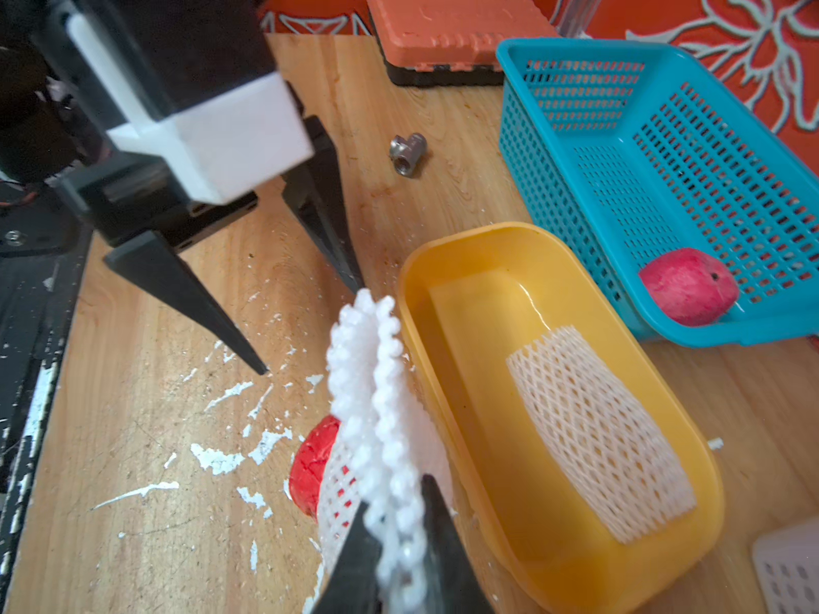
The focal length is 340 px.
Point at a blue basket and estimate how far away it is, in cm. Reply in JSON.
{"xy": [649, 169], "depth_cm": 46.2}
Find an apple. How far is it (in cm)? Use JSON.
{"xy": [690, 284], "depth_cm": 29.8}
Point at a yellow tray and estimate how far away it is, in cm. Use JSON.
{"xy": [496, 284], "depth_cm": 35.0}
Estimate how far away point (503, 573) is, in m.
0.240
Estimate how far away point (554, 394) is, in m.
0.266
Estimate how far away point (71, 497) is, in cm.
22.9
